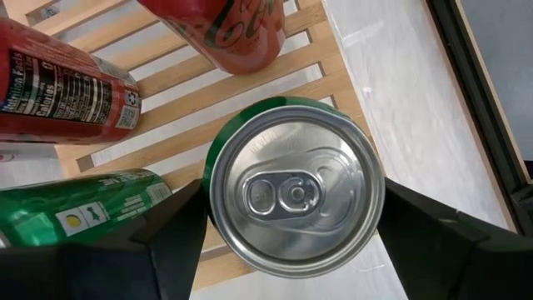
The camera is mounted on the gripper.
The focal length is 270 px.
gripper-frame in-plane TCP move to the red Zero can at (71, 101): left: 11.7 cm / up: 3.0 cm
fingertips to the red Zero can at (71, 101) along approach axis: 5.0 cm
